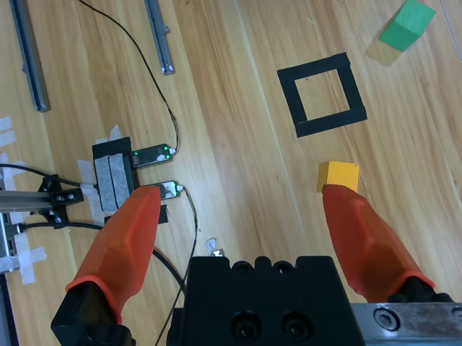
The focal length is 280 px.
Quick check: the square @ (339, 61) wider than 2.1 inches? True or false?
True
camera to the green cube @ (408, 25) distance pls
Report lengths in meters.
About 0.361 meters
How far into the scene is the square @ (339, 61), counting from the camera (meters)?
About 0.402 meters
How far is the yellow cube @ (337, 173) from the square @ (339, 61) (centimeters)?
About 17.0 centimeters
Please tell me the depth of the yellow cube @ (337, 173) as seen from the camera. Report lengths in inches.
About 13.8 inches
